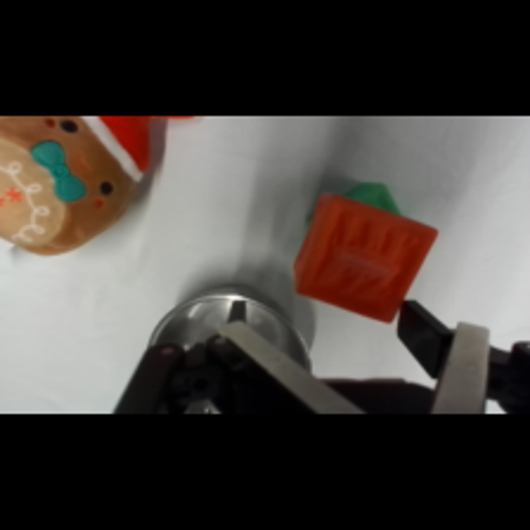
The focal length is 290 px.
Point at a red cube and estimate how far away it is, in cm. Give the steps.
Pixel: (365, 259)
Opposite edges: (309, 239), (413, 279)
Size in pixels = √((413 − 309)² + (279 − 239)²) = 111 px
Real size ≈ 5.8 cm
Depth = focal length × real size / size in pixels = 290 × 5.8 / 111 = 15.2 cm
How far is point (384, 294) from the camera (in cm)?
15.4
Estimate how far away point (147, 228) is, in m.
0.250
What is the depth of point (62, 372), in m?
0.298
